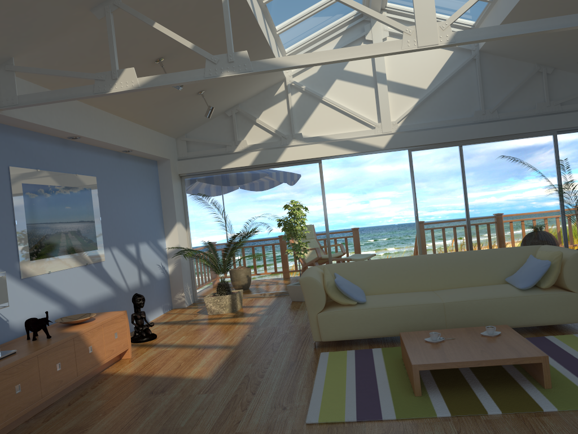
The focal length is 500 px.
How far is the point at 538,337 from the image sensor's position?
402cm

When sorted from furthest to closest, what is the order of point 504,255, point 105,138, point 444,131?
1. point 444,131
2. point 105,138
3. point 504,255

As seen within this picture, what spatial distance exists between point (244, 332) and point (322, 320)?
1.31 meters

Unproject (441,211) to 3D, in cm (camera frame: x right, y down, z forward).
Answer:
(221, -9, 728)

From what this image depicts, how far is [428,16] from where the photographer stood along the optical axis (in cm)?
340

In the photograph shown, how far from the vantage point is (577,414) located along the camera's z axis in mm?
2642

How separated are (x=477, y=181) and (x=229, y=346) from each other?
4.41 m

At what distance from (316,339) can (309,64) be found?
2343 millimetres

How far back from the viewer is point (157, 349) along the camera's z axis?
198 inches

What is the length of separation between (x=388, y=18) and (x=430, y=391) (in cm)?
248

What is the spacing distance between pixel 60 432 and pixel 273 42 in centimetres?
502

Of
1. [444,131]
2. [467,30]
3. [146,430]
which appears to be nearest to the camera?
[146,430]

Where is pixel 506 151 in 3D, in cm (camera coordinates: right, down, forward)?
(311, -94, 715)

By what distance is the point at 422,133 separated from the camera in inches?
284

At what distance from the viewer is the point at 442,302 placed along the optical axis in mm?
4268

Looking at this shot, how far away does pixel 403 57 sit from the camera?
7330mm

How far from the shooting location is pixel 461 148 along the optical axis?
285 inches

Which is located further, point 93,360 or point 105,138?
point 105,138

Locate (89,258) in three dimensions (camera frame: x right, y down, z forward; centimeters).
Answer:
(-209, 43, 524)

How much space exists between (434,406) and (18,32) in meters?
3.72

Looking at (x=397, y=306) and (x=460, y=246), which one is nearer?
(x=397, y=306)

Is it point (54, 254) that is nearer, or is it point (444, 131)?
point (54, 254)

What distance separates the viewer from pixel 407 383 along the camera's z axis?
332 cm
